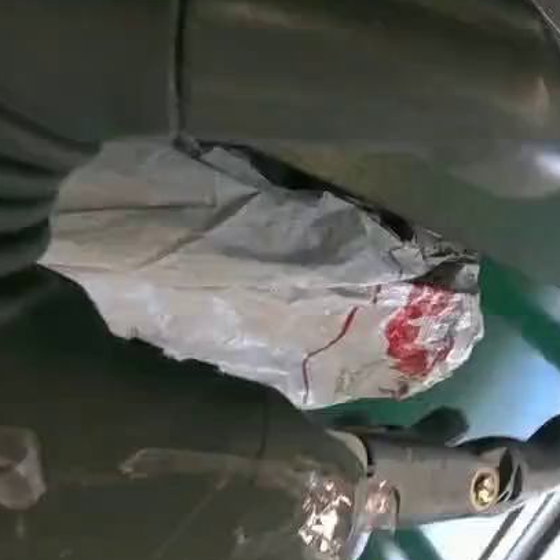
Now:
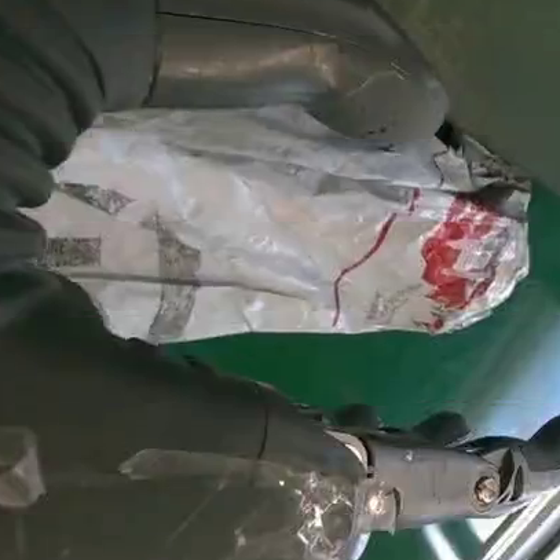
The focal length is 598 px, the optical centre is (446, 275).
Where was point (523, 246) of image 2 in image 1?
[477, 314]
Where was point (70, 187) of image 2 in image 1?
hidden
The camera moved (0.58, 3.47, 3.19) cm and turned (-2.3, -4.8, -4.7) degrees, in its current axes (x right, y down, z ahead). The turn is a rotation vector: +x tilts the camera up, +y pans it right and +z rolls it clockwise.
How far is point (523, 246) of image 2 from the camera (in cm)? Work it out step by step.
Match in image 1: (477, 314)
Lens distortion: small
With the camera's turn undone = (477, 314) rotated by (2.3, 4.8, 4.7) degrees = (525, 295)
Disparity in y = 295 - 246 = 49 px
Pixels from centre = 295 - 275 = 20 px
Depth = (focal length * move down - pixels from centre * move ahead) / disparity = (598 * 3.47 - 20 * 3.19) / 49 = (2075.06 - 63.8) / 49 = 2011.26 / 49 = 41.0 cm
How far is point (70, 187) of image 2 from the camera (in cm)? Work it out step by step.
Match in image 1: hidden, so can't triangulate
Estimated depth: about 25.7 cm
